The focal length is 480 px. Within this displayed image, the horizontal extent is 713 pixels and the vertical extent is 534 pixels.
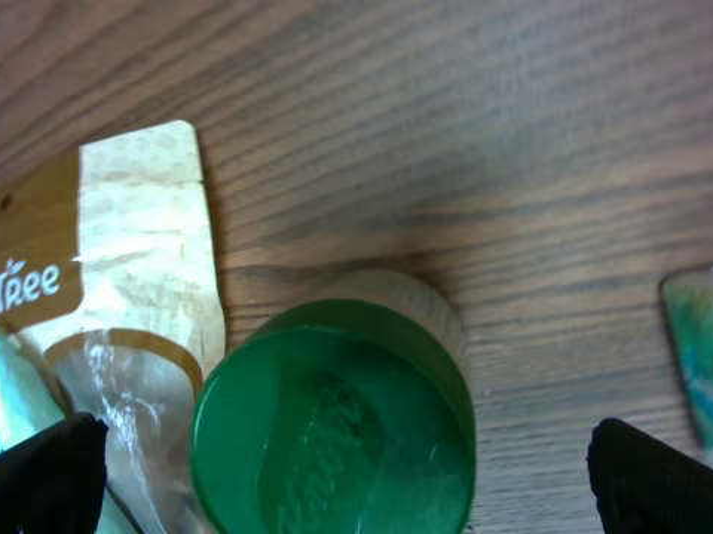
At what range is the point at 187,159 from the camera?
0.178 meters

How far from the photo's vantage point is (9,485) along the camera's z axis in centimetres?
6.9

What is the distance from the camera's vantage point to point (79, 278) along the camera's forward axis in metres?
0.163

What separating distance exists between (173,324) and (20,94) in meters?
0.123

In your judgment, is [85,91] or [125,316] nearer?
[125,316]

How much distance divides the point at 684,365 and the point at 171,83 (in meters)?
0.213

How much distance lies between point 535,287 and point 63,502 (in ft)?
0.492

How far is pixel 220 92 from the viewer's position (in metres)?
0.185

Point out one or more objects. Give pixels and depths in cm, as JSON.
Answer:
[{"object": "green-lidded jar", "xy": [331, 423], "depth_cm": 10.4}]

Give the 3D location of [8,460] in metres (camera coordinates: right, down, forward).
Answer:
(-0.053, 0.029, 0.073)

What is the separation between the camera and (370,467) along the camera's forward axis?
104 mm

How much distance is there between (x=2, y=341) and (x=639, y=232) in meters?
0.220

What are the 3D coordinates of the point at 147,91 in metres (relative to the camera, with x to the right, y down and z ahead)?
(-0.083, -0.070, 0.190)

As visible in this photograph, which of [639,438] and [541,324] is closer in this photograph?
[639,438]

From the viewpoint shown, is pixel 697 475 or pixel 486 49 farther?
pixel 486 49

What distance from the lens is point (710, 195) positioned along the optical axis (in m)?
0.158

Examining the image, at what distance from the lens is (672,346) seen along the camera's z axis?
16.7 centimetres

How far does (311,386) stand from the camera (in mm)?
104
